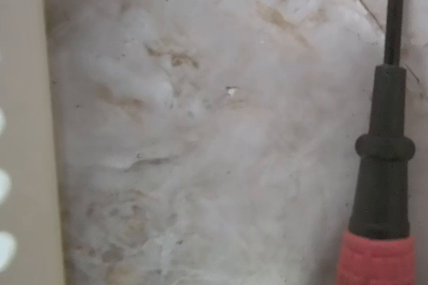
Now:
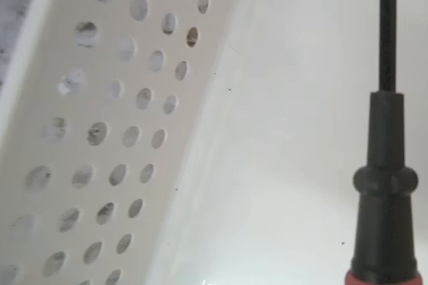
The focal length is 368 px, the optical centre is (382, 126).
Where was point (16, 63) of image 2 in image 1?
out of view
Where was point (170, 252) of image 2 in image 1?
out of view
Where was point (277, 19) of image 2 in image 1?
out of view
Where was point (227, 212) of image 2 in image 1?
out of view
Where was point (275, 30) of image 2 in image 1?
out of view
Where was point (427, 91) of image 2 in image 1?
out of view
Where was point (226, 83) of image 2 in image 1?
out of view
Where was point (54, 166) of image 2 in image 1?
out of view
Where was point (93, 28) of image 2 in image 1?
out of view
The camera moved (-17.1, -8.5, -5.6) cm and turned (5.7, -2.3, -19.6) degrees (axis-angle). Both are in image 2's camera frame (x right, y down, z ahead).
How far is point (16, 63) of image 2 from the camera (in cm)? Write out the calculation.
Same point in image 1: out of view, so can't triangulate
Depth ~ 10.2 cm
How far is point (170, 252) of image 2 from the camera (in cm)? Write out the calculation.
Same point in image 1: out of view, so can't triangulate
Depth ~ 17.8 cm
